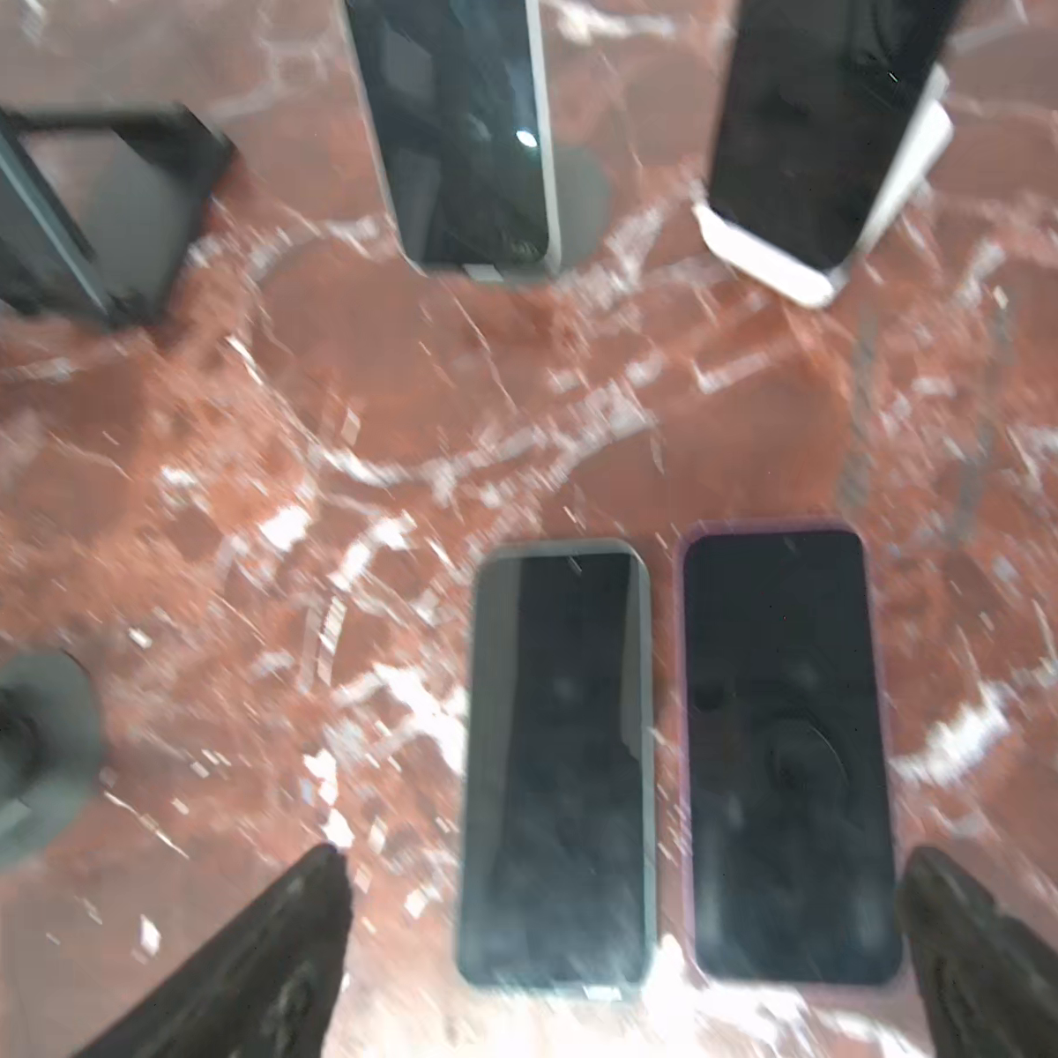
Q1. When adding a border on one side to centre the white stand at (x=753, y=255), which side gets the border, right or left?
A1. Right.

Q2. Sorting the image centre and the white stand at (x=753, y=255) by x descending, which comes first, the object or the centre?
A2. The object.

